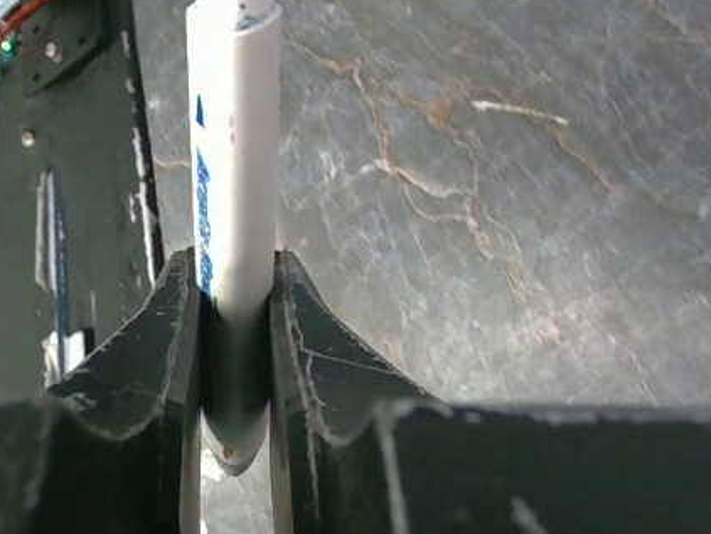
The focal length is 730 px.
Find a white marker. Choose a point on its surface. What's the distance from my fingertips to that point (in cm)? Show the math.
Where the fingertips would meet: at (239, 266), depth ≈ 15.0 cm
White marker: at (233, 14), depth ≈ 9.1 cm
Forward = object depth - fingertip depth = 9.1 - 15.0 = -5.9 cm
Right of the fingertips ≈ 0.0 cm
Down from the fingertips ≈ -3.8 cm
Total distance = √(forward² + right² + down²) = √((-5.9)² + 0.0² + (-3.8)²) = 7.0 cm
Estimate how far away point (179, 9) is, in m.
0.380
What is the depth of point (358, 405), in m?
0.074
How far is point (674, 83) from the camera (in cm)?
21.1
